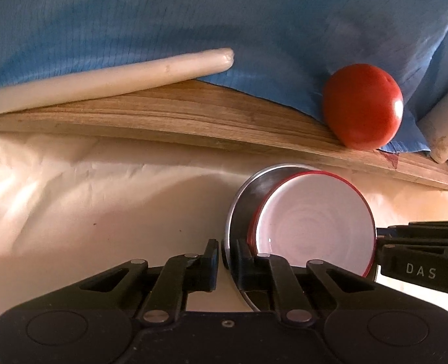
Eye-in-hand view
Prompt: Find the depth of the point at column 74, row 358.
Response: About 3.6 centimetres.

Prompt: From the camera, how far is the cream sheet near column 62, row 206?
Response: About 16.7 centimetres.

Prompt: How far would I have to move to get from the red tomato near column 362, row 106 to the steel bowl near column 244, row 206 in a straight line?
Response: About 11.2 centimetres.

